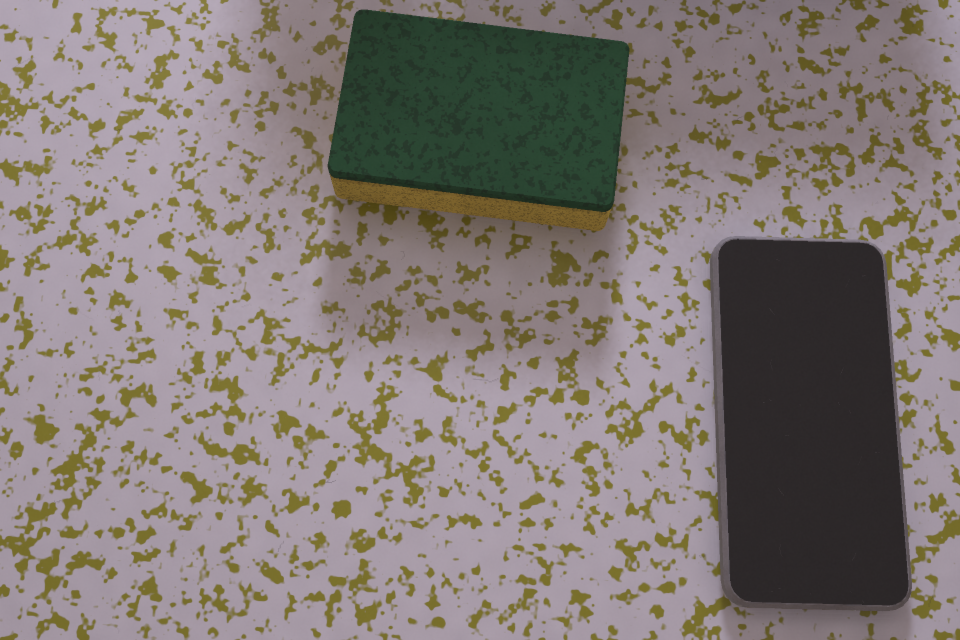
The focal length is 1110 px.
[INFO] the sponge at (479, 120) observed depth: 439 mm
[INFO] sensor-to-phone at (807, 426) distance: 429 mm
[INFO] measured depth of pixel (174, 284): 448 mm
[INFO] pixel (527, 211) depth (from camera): 445 mm
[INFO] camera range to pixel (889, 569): 415 mm
